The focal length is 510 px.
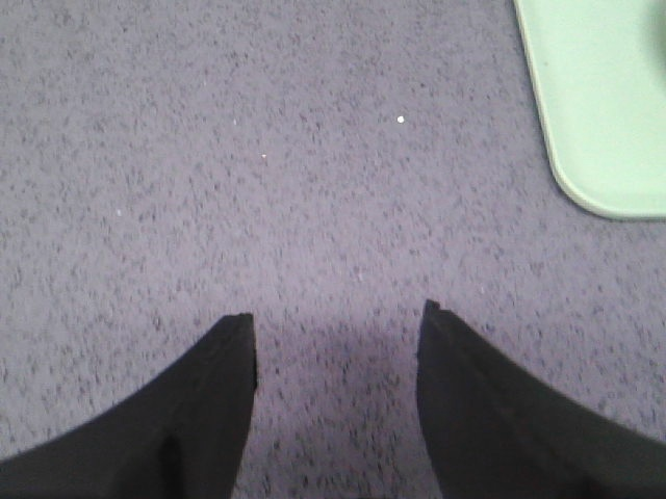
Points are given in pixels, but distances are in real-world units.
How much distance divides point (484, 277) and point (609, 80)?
0.16 metres

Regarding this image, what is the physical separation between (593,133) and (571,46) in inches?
2.76

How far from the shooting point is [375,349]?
248 mm

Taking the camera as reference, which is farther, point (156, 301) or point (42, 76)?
point (42, 76)

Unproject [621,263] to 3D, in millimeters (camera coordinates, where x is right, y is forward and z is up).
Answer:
(151, 269, -19)

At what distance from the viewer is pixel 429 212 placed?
11.11 inches

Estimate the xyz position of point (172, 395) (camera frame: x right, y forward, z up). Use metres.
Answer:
(-0.025, 0.080, -0.026)

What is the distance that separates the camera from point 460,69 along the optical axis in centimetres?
33.0

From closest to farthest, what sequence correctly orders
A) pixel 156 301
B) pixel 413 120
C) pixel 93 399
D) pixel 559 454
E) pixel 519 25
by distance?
pixel 559 454
pixel 93 399
pixel 156 301
pixel 413 120
pixel 519 25

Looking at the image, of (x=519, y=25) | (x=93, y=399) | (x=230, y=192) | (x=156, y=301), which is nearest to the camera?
(x=93, y=399)

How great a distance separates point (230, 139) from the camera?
1.000 ft

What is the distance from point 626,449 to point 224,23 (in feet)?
1.14

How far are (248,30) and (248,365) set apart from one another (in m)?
0.29

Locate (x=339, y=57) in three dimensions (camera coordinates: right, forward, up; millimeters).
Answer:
(4, 334, 110)

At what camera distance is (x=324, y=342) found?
0.817ft

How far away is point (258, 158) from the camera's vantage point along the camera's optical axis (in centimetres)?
29.9

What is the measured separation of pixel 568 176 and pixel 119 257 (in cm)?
24.5

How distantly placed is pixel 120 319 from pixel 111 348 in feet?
0.05

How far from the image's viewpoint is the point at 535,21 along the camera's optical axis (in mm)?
346

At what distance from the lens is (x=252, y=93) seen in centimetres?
32.1

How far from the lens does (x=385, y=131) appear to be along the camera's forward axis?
1.008ft

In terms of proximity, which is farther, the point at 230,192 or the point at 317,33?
the point at 317,33

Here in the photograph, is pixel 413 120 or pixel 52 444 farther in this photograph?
pixel 413 120
